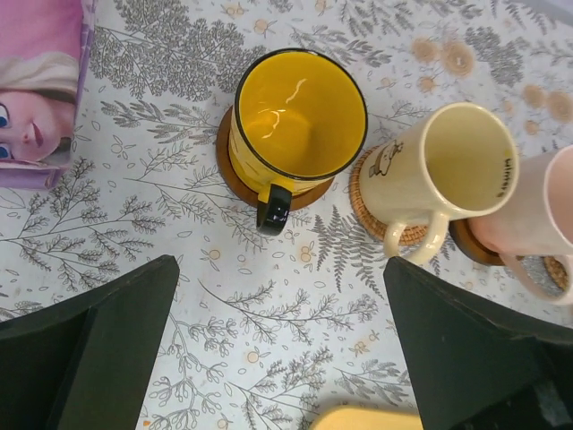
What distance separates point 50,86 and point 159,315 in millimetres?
219

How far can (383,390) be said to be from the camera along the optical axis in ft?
1.01

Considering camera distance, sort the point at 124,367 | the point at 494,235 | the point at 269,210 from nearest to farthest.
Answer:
1. the point at 124,367
2. the point at 269,210
3. the point at 494,235

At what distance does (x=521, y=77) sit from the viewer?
1.298 feet

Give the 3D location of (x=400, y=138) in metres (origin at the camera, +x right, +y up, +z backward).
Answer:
(0.084, 0.061, -0.261)

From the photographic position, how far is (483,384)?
0.08 meters

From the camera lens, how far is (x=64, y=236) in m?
0.26

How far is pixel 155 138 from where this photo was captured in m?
0.29

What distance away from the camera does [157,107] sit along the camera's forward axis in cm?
28.9

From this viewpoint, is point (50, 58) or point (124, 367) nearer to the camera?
point (124, 367)

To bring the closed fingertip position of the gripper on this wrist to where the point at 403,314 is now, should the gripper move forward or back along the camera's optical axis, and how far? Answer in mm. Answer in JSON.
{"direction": "back", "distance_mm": 19}

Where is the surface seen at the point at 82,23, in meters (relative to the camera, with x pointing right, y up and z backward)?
(-0.162, 0.155, -0.271)

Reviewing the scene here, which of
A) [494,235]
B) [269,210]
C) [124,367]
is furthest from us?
[494,235]

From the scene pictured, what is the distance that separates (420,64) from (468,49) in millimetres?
69

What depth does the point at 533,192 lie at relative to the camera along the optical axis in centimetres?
26.4

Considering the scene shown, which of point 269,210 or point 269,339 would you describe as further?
point 269,339

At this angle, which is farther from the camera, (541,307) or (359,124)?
(541,307)

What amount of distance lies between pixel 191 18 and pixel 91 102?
0.377 feet

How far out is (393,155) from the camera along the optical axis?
261mm

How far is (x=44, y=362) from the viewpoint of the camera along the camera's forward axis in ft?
0.23

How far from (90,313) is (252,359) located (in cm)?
21.8

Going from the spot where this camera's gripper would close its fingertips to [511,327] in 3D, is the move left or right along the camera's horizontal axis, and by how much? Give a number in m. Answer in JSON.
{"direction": "right", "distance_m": 0.052}

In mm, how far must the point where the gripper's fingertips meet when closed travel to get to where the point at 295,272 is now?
154

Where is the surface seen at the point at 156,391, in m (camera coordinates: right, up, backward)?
(-0.101, -0.130, -0.262)

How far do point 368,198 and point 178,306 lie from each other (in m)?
0.18

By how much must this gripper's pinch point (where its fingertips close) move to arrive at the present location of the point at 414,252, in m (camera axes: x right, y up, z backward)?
(0.094, -0.004, -0.099)

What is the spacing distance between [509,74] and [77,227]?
1.527 feet
